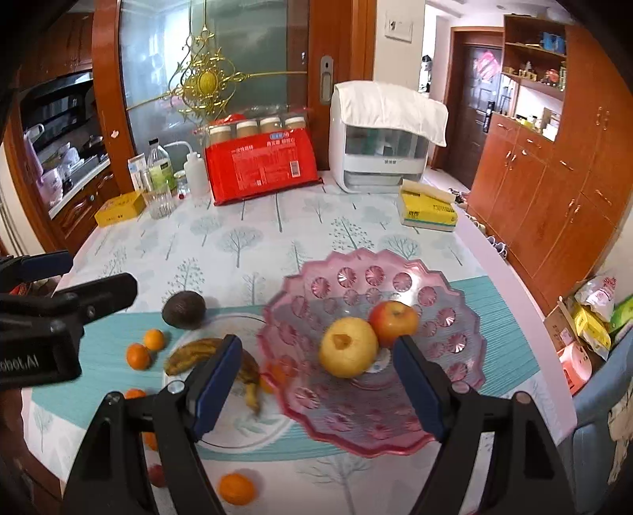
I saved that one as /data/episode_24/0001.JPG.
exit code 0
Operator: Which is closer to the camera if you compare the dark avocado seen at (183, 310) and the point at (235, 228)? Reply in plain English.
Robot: It's the dark avocado seen at (183, 310).
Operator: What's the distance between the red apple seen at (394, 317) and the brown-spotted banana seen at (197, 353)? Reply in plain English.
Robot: It's about 25.3 cm.
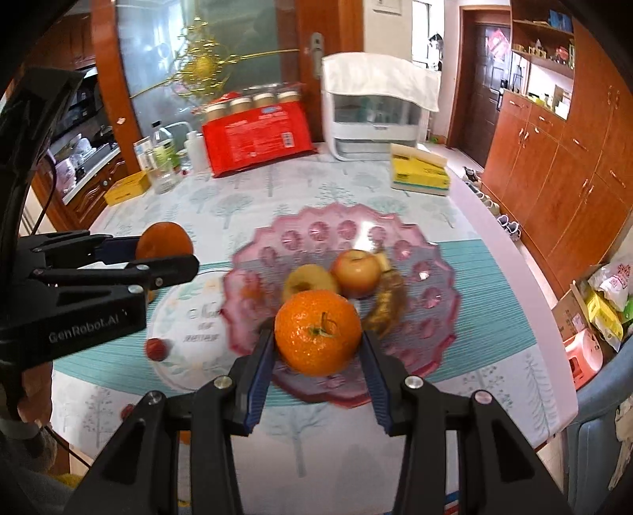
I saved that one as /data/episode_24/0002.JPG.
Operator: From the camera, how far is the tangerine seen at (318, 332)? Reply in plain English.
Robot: Looks like 10.1 cm.
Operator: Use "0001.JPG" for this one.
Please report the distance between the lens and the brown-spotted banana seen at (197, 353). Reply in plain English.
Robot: Somewhere near 27.4 cm.
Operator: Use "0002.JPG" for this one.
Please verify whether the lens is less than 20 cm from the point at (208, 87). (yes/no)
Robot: No.
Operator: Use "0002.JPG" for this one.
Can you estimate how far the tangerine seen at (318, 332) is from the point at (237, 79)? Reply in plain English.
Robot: roughly 80.6 cm
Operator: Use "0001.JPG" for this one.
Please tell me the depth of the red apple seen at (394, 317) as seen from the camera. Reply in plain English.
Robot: Estimated at 28.0 cm.
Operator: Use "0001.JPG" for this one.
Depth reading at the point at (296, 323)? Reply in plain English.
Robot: 30.0 cm, roughly.
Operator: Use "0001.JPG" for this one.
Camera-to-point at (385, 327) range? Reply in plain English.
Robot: Depth: 27.9 cm.
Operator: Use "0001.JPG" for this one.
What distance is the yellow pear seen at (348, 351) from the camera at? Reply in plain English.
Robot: I'd estimate 25.1 cm.
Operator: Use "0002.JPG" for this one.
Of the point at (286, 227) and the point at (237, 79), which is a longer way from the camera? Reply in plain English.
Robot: That would be the point at (237, 79).
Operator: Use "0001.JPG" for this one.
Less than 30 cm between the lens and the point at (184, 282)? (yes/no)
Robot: No.
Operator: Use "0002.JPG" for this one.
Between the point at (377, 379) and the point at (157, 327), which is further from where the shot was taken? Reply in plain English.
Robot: The point at (157, 327) lies farther out.
